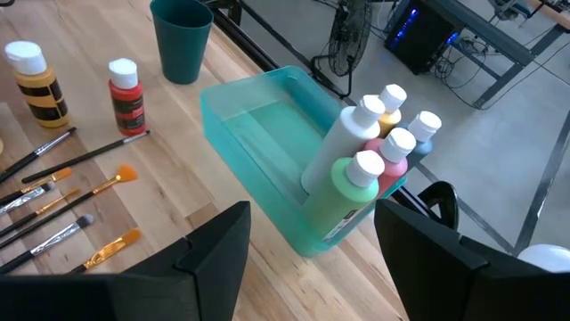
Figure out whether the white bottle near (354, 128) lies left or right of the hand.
right

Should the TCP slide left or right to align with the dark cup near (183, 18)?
left

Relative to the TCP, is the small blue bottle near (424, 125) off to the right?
yes

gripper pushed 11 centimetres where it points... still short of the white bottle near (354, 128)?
yes

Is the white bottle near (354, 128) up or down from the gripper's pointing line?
down

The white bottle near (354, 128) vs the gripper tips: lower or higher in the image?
higher

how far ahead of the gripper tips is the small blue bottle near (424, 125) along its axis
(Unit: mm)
209 millimetres

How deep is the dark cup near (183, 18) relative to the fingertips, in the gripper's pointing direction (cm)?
38.0 centimetres

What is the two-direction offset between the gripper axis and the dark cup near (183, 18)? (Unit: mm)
left by 173 millimetres, then up by 104 millimetres

